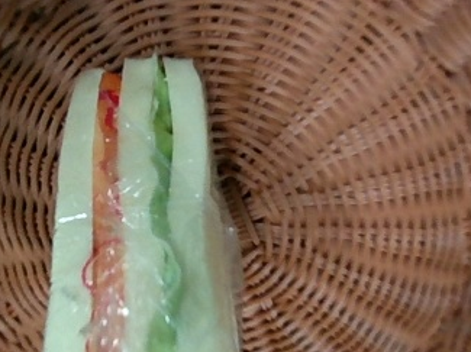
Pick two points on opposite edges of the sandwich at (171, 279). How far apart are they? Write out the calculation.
Actual span ≈ 5.5 cm
Opposite edges: (51, 272), (237, 283)
Span in the image = √((237 - 51)² + (283 - 272)²) = 186 px
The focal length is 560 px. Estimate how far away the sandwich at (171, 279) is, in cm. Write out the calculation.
Depth = focal length · actual span / span in the image = 560 · 5.5 / 186 = 16.6 cm
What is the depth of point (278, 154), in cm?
23.1
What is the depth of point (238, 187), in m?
0.236
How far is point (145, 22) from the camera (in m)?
0.223
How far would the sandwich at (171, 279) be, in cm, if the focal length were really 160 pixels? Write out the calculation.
Depth = focal length · actual span / span in the image = 160 · 5.5 / 186 = 4.7 cm
